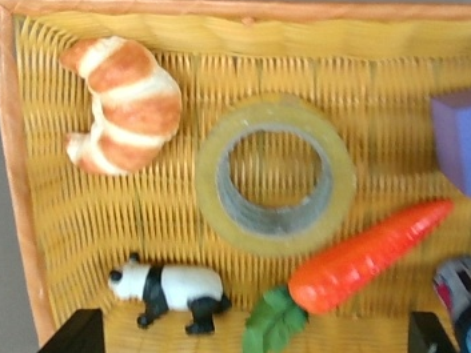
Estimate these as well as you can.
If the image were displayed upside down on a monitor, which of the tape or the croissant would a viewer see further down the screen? the croissant
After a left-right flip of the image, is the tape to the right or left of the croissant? left
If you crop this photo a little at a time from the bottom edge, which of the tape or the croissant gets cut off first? the tape
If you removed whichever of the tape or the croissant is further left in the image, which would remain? the tape
